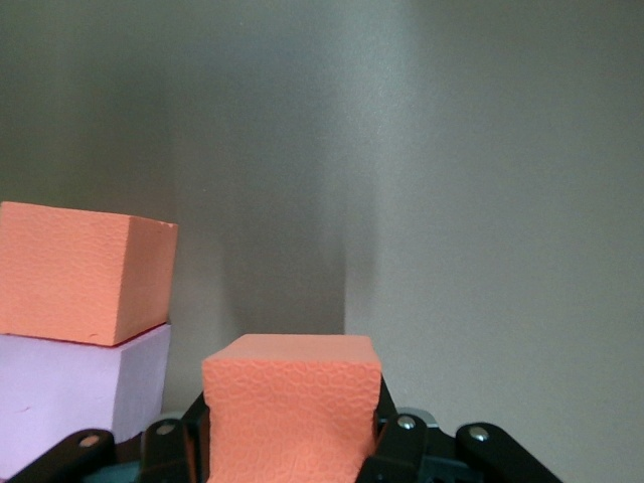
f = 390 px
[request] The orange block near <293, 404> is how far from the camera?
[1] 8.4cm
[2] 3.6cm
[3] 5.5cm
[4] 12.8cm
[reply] 4
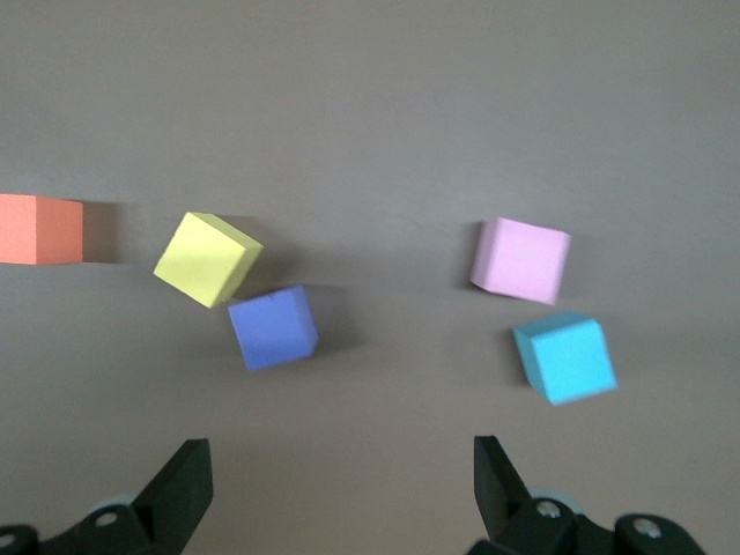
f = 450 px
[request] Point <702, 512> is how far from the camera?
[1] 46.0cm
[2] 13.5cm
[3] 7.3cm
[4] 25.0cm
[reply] 1
